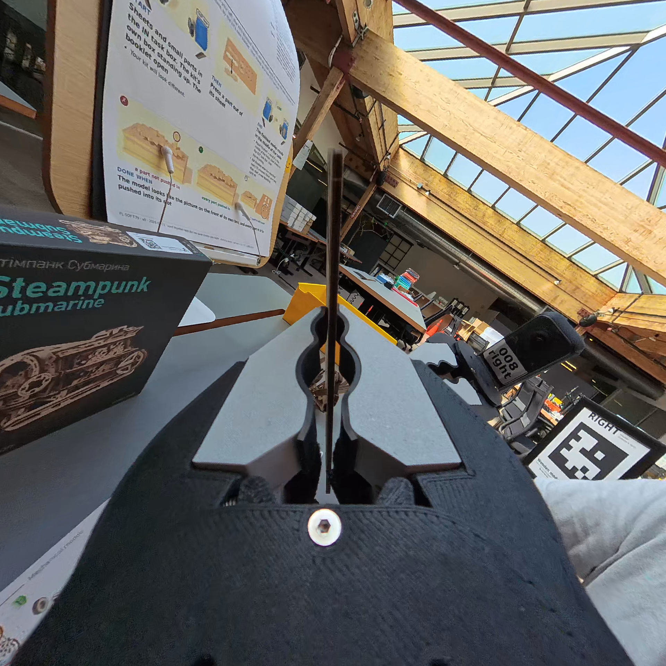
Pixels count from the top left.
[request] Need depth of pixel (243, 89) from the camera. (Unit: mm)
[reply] Somewhere near 340 mm.
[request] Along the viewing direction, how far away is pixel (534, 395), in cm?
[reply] The camera is 281.8 cm from pixel (534, 395).
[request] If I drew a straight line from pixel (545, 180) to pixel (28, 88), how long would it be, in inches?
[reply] About 242.7 in, straight-line.
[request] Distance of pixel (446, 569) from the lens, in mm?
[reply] Close to 45 mm.
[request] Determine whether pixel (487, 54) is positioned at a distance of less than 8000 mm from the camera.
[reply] yes
